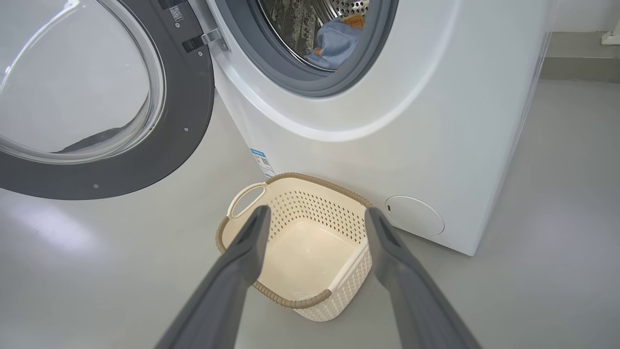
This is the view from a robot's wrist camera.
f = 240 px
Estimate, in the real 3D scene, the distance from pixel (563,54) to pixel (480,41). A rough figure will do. 775 mm
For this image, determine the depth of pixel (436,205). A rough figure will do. 359 mm
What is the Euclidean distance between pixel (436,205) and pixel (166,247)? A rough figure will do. 682 mm
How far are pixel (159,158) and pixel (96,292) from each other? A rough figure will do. 445 mm
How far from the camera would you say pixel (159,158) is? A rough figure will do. 486 mm
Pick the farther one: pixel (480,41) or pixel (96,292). Pixel (96,292)
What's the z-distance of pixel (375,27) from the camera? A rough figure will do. 264 mm
